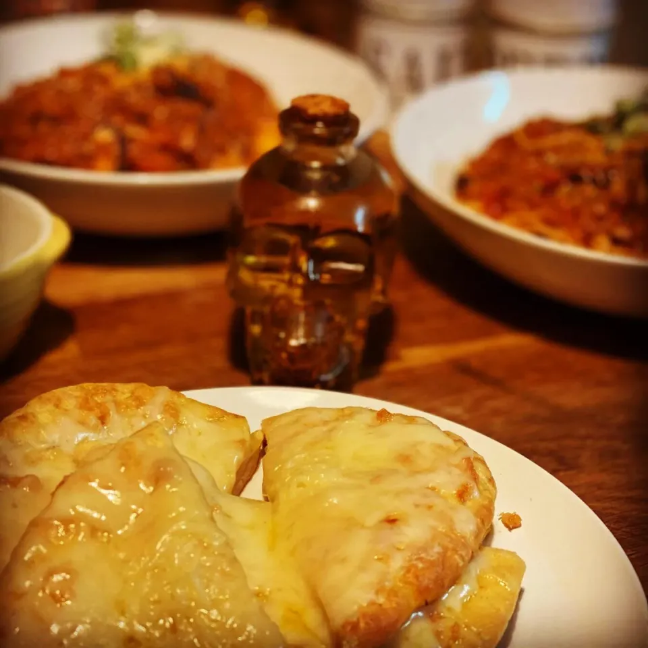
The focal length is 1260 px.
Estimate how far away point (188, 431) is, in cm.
37.3
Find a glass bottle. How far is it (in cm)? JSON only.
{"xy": [311, 248], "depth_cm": 44.7}
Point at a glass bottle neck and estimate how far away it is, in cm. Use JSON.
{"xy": [317, 152], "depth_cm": 44.5}
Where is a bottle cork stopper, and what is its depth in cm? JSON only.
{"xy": [320, 106], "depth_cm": 43.3}
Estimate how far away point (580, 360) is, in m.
0.516
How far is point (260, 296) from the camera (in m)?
0.458
